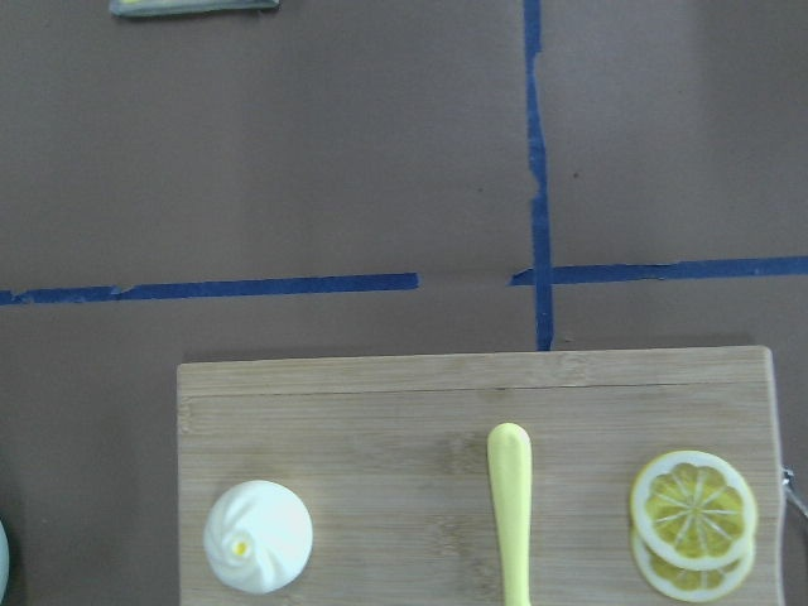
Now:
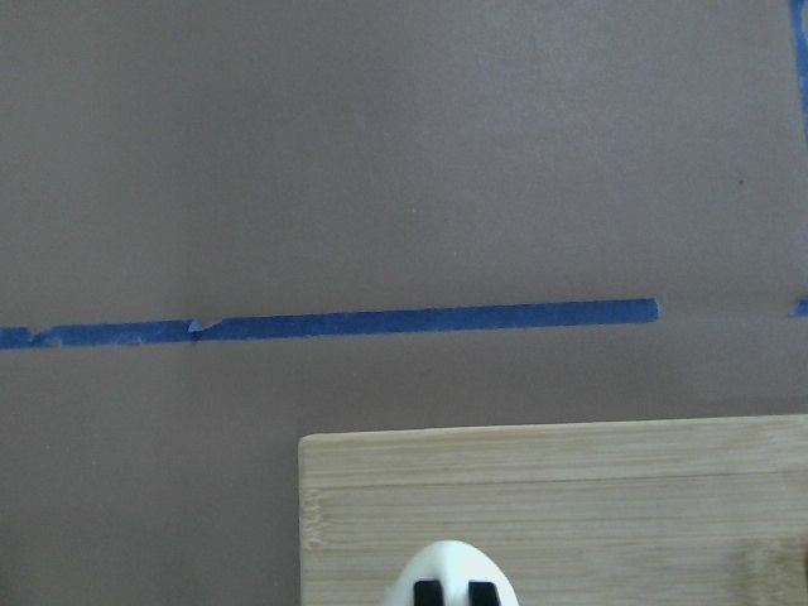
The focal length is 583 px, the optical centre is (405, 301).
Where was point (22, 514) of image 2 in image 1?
[12, 413]
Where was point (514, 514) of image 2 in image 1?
[307, 414]
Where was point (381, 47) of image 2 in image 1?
[241, 90]
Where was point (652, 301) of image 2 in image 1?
[414, 274]
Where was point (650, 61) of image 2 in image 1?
[425, 100]
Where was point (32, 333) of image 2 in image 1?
[13, 295]
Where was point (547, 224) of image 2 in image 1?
[348, 220]
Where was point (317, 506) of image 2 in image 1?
[187, 408]
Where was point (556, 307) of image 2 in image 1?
[352, 278]
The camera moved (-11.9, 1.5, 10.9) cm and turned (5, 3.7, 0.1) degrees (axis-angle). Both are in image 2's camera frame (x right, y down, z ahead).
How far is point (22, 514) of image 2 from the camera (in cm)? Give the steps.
Match in image 1: (12, 413)
Lens distortion: small
Without the rotation = (12, 413) rotated by (-5, -3.7, -0.1) degrees = (-55, 474)
Shift in x = -55 - 22 = -77 px
Pixels from centre = -55 - 405 = -460 px
Depth = (focal length * move right - pixels from centre * move ahead) / shift = (583 * (-11.9) - (-460) * 10.9) / (-77) = (-6937.7 - (-5014)) / (-77) = -1923.7 / (-77) = 25.0 cm
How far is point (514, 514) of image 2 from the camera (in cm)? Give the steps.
Match in image 1: (307, 414)
Lens distortion: small
Without the rotation = (307, 414) rotated by (-5, -3.7, -0.1) degrees = (266, 470)
Shift in x = 266 - 514 = -248 px
Pixels from centre = 266 - 405 = -139 px
Depth = (focal length * move right - pixels from centre * move ahead) / shift = (583 * (-11.9) - (-139) * 10.9) / (-248) = (-6937.7 - (-1515.1)) / (-248) = -5422.6 / (-248) = 21.9 cm
